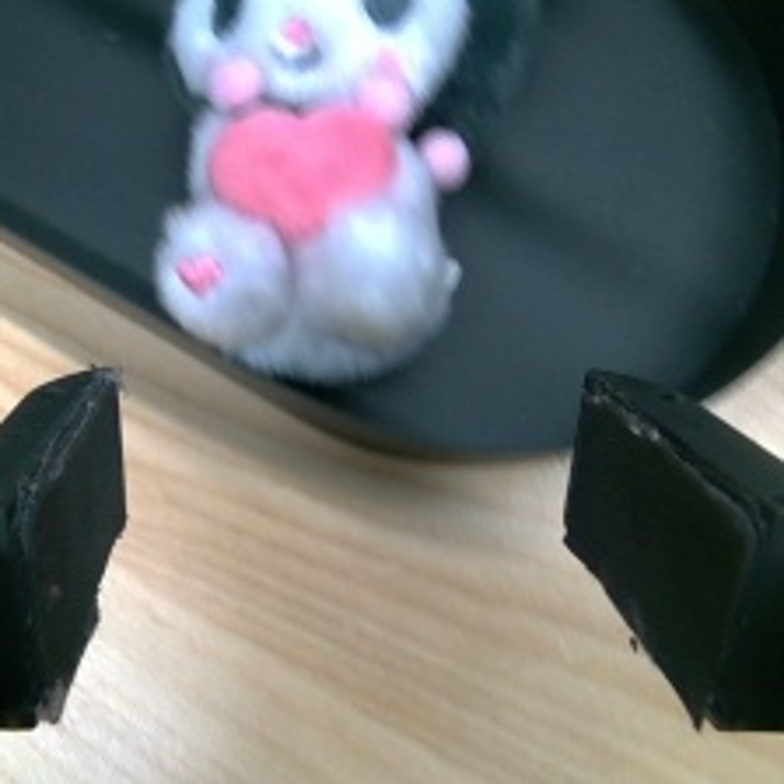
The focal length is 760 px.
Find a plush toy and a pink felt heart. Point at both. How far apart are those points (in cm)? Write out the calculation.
Plush toy: at (344, 71), depth ≈ 13.4 cm
Pink felt heart: at (295, 162), depth ≈ 12.7 cm
Offset across the image ≈ 2.0 cm
Depth offset = 13.4 - 12.7 = 0.7 cm
Distance = √(offset across the image² + depth offset²) = √(2.0² + 0.7²) = 2.1 cm
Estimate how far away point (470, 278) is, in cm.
17.4
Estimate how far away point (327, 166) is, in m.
0.126
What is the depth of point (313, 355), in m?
0.142
